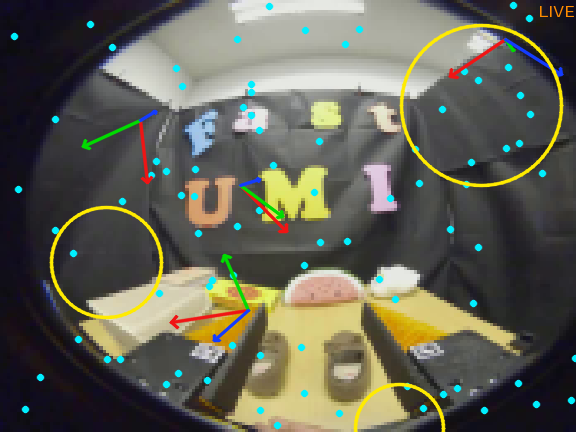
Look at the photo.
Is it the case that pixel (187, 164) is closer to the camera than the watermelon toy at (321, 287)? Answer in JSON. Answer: {"answer": false}
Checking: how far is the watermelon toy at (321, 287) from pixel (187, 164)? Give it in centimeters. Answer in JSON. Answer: {"answer_cm": 115.9}
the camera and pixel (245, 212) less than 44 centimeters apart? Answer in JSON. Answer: {"answer": false}
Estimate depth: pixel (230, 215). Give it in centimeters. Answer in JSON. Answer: {"answer_cm": 105.2}
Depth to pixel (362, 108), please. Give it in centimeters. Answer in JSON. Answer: {"answer_cm": 104.2}
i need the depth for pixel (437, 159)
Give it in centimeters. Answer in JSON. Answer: {"answer_cm": 87.4}
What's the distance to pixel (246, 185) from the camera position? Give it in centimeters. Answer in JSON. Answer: {"answer_cm": 106.4}
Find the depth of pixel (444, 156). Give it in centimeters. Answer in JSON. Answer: {"answer_cm": 80.3}
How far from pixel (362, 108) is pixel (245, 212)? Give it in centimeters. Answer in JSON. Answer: {"answer_cm": 108.1}
